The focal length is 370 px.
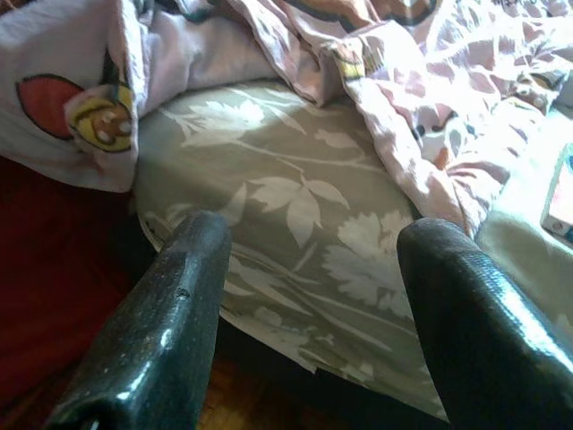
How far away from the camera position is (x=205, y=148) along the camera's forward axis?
0.34m

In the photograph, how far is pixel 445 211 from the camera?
274 millimetres

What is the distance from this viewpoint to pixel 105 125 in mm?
313

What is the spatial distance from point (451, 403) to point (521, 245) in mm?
242

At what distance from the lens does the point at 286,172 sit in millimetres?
326

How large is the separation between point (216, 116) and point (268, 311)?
215 millimetres

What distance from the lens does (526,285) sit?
26.3 centimetres

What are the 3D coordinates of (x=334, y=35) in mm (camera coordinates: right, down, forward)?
(50, -195, 390)

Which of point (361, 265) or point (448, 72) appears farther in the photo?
point (448, 72)

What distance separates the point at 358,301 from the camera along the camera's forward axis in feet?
1.04

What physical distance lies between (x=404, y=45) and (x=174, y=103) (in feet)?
0.79

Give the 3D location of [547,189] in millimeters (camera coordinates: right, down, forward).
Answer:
(222, -22, 305)

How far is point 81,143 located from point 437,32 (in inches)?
16.70

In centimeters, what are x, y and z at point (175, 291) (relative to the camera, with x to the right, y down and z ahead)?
(-2.0, 1.3, 6.3)

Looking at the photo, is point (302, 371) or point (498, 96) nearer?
point (498, 96)

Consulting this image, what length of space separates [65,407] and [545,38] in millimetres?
556

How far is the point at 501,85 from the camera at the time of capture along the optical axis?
0.40 meters

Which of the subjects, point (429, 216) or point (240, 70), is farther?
point (240, 70)

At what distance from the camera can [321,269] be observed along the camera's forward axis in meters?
0.32

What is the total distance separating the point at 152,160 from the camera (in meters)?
0.35

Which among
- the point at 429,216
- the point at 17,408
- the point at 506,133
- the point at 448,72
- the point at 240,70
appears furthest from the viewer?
the point at 17,408

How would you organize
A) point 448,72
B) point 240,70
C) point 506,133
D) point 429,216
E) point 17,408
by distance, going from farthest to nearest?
point 17,408 > point 448,72 > point 240,70 > point 506,133 > point 429,216

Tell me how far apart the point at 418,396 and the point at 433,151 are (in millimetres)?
238
